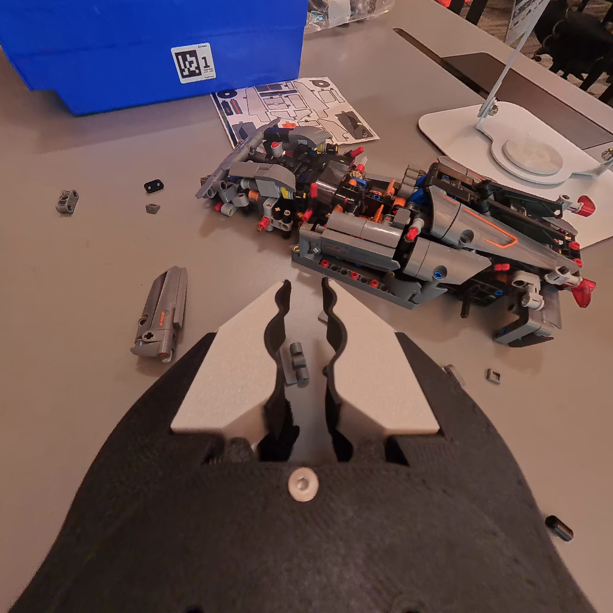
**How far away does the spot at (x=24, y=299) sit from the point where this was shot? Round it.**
The depth of the spot at (x=24, y=299) is 17 cm.

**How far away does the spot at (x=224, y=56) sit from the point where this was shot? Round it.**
The depth of the spot at (x=224, y=56) is 28 cm.

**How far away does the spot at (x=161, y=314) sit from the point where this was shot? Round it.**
The depth of the spot at (x=161, y=314) is 16 cm.

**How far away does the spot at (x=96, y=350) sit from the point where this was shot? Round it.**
The depth of the spot at (x=96, y=350) is 16 cm.

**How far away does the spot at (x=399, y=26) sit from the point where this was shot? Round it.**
The depth of the spot at (x=399, y=26) is 45 cm.

